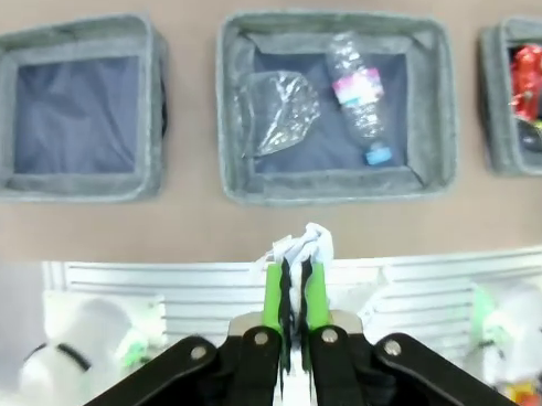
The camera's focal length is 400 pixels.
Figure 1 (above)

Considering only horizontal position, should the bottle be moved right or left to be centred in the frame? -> left
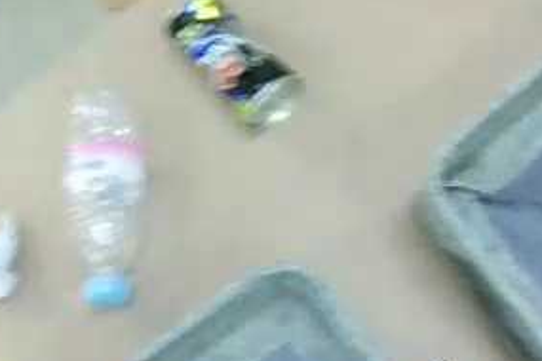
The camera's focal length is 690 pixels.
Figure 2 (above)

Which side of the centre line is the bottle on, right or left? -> left
